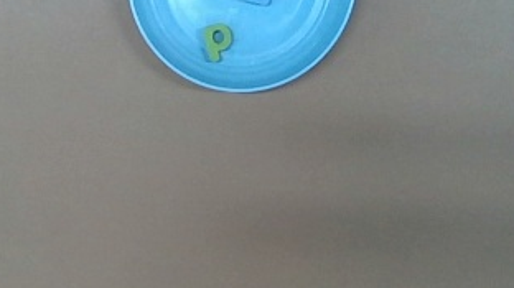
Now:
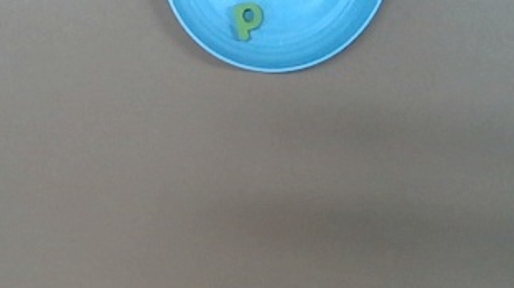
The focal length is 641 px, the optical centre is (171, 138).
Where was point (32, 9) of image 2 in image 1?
[4, 38]
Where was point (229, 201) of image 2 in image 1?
[209, 222]
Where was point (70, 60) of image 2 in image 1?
[43, 87]
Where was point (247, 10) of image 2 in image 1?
[217, 32]
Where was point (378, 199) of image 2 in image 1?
[357, 214]
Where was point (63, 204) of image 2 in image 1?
[43, 231]
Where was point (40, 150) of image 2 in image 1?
[18, 178]
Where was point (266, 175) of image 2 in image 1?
[244, 194]
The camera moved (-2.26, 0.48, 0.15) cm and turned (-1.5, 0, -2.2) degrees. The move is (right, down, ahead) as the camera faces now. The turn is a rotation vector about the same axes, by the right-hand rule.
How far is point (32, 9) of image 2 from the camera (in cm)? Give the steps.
Same point in image 1: (4, 38)
Lens distortion: small
Without the rotation = (4, 38) rotated by (1.5, 0, 2.2) degrees = (8, 14)
Shift in x = 8 − 32 = -24 px
Pixels from centre = 8 − 171 = -163 px
Depth = (focal length × move right − pixels from centre × move ahead) / shift = (641 × (-2.26) − (-163) × 0.15) / (-24) = (-1448.66 − (-24.45)) / (-24) = -1424.21 / (-24) = 59.3 cm
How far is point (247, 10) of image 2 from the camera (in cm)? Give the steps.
Same point in image 1: (217, 32)
Lens distortion: small
Without the rotation = (217, 32) rotated by (1.5, 0, 2.2) degrees = (222, 17)
Shift in x = 222 − 247 = -25 px
Pixels from centre = 222 − 171 = 51 px
Depth = (focal length × move right − pixels from centre × move ahead) / shift = (641 × (-2.26) − 51 × 0.15) / (-25) = (-1448.66 − 7.65) / (-25) = -1456.31 / (-25) = 58.3 cm
